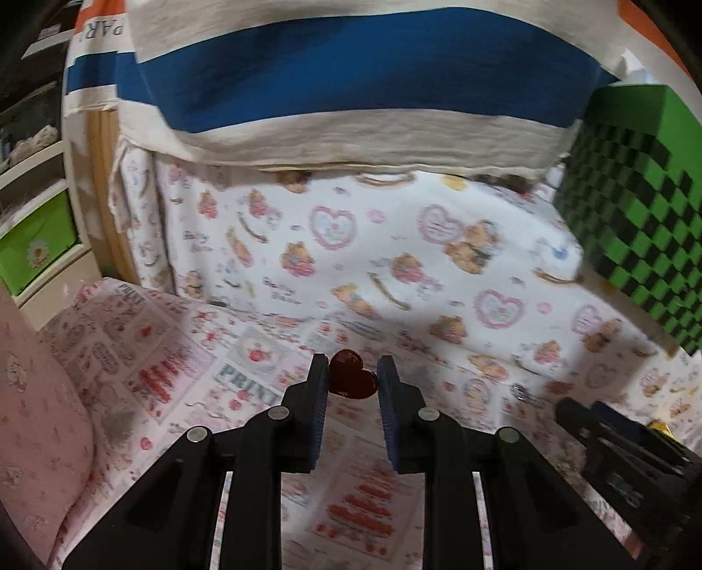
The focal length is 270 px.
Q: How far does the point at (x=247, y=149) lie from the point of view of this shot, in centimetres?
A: 14.7 centimetres.
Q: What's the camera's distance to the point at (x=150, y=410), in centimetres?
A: 14.3 centimetres.
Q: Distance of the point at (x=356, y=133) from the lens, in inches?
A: 5.1 inches.
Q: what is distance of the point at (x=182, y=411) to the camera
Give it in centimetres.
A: 15.0 centimetres.
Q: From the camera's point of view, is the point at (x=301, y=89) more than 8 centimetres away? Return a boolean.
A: True
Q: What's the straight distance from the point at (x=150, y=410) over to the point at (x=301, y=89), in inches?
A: 9.1 inches.
